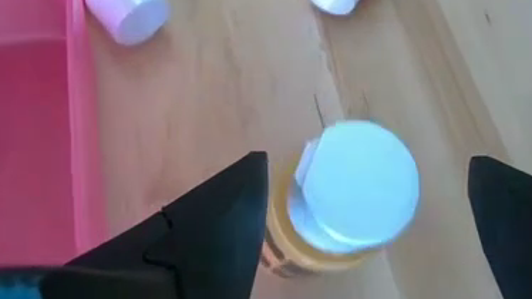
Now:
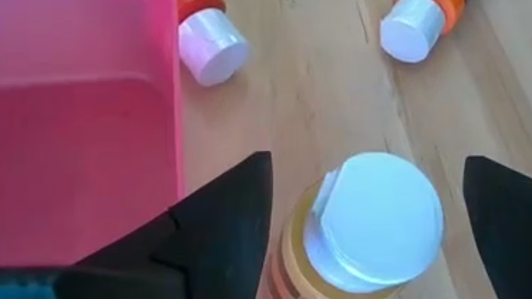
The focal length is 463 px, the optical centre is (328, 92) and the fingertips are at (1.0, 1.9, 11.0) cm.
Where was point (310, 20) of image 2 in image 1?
out of view
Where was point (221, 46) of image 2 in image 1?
[136, 3]
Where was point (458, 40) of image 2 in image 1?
out of view
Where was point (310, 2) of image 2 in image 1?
out of view
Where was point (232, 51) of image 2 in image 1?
[150, 9]
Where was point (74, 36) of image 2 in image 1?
out of view
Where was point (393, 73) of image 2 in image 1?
[322, 26]
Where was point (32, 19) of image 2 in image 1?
out of view
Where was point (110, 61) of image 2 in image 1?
[14, 24]
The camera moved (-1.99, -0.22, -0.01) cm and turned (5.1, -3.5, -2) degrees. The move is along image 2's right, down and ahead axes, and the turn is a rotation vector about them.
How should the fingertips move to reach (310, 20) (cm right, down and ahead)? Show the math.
Same point in image 1: out of view, so can't triangulate
Depth: about 23.5 cm
Right of the camera = (x - centre x) * depth / focal length = (310 - 328) * 23.5 / 463 = -0.9 cm
Down from the camera = (y - centre y) * depth / focal length = (20 - 92) * 23.5 / 463 = -3.7 cm
Offset = (right, down, depth) - fingertips = (-0.9, -3.7, 23.5) - (1.0, 1.9, 11.0) = (-1.9, -5.6, 12.5) cm
If I closed now, would that point be between the fingertips? no
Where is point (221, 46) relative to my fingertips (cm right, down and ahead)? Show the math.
Same point in image 1: (136, 3)
Lens distortion: small
With the camera's turn undone = (136, 3) rotated by (-5.1, 3.5, 2) degrees = (173, 41)
Parallax in x = 173 - 221 = -48 px
Pixels from centre = 173 - 328 = -155 px
Depth = (focal length * move right - pixels from centre * move ahead) / parallax = (463 * (-1.99) - (-155) * (-0.01)) / (-48) = (-921.37 - 1.55) / (-48) = -922.92 / (-48) = 19.2 cm
Right of the camera = (x - centre x) * depth / focal length = (221 - 328) * 19.2 / 463 = -4.4 cm
Down from the camera = (y - centre y) * depth / focal length = (46 - 92) * 19.2 / 463 = -1.9 cm
Offset = (right, down, depth) - fingertips = (-4.4, -1.9, 19.2) - (1.0, 1.9, 11.0) = (-5.4, -3.8, 8.2) cm
If I closed now, would that point be between the fingertips? no
